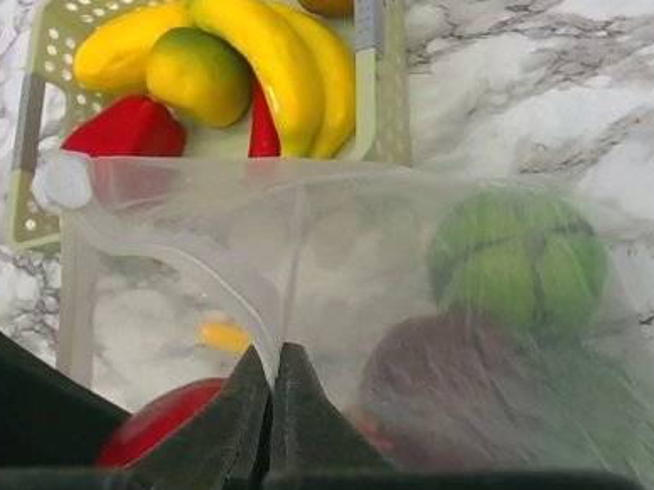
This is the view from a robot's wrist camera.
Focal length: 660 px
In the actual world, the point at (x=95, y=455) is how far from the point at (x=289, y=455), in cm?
14
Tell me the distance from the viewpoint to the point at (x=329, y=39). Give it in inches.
17
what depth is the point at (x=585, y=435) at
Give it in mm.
311
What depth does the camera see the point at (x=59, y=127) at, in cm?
61
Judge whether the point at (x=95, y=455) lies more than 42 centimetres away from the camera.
no
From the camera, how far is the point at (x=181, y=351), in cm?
47
